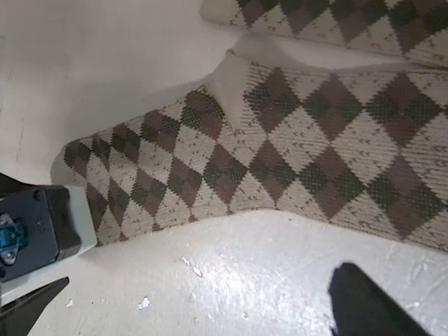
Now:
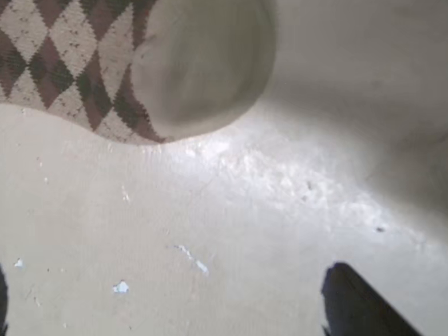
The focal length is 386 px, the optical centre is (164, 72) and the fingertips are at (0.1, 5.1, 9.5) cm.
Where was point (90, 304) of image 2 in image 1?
[121, 326]
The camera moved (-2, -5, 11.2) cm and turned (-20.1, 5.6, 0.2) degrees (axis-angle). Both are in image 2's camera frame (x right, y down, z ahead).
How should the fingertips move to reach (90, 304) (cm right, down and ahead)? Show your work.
In image 1: (121, 326)
Lens distortion: small
With the camera's turn undone = (121, 326) rotated by (20.1, -5.6, -0.2) degrees = (91, 165)
Disparity in y = 165 − 304 = -139 px
Pixels from centre = 165 − 72 = 93 px
Depth = (focal length × move down − pixels from centre × move ahead) / disparity = (386 × (-5) − 93 × 11.2) / (-139) = (-1930 − 1041.6) / (-139) = -2971.6 / (-139) = 21.4 cm
Right of the camera ≈ -4.1 cm
Down from the camera ≈ 12.0 cm
Offset = (right, down, depth) − fingertips = (-4.1, 12.0, 21.4) − (0.1, 5.1, 9.5) = (-4.2, 6.9, 11.9) cm
Between the fingers? no
